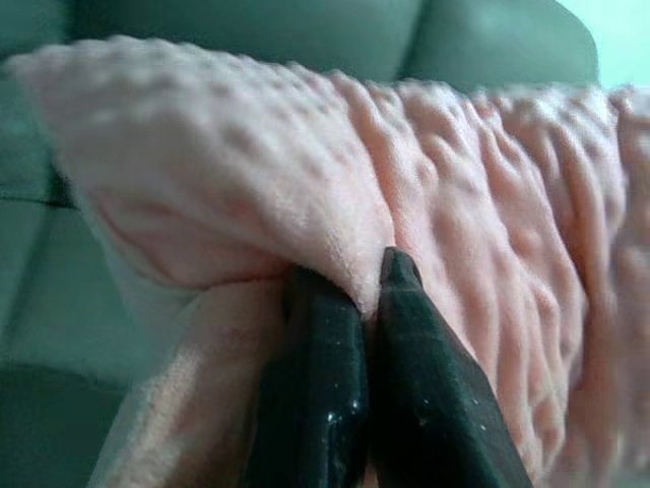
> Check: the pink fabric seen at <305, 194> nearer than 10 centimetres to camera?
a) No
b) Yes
b
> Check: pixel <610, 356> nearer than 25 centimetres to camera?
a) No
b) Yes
b
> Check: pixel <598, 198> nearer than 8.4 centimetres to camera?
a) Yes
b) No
b
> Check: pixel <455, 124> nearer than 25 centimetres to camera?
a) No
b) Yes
b
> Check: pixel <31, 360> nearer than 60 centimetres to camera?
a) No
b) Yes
b
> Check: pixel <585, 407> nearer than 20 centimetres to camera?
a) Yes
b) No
a
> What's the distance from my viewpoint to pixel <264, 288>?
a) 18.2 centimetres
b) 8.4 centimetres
b
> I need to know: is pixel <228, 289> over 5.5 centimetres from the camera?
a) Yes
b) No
a
